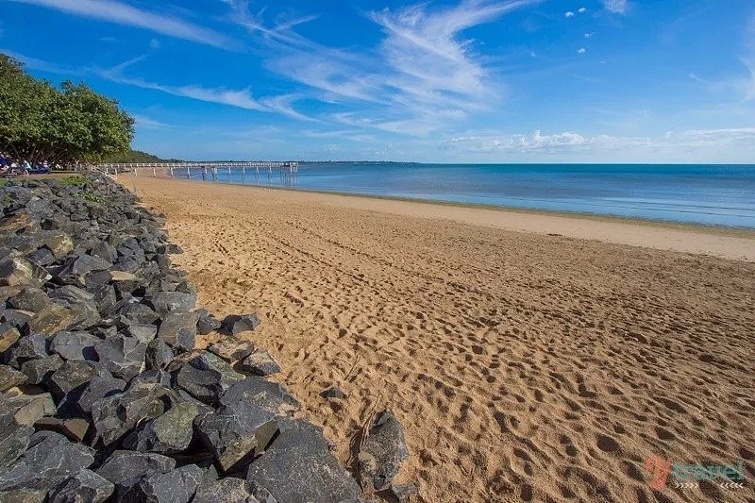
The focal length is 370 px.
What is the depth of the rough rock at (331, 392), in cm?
398.0
